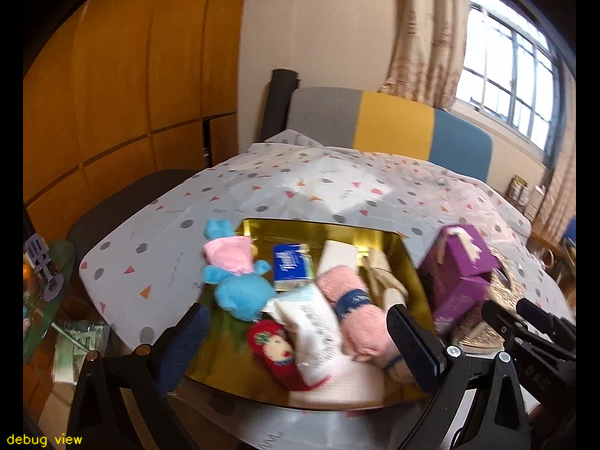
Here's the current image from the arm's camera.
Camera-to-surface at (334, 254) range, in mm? 338
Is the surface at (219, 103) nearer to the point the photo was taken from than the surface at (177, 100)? No.
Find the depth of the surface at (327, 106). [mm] 937
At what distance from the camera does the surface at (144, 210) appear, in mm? 487
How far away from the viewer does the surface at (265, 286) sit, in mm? 248
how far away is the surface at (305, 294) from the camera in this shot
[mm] 237
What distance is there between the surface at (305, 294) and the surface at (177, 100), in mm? 1176
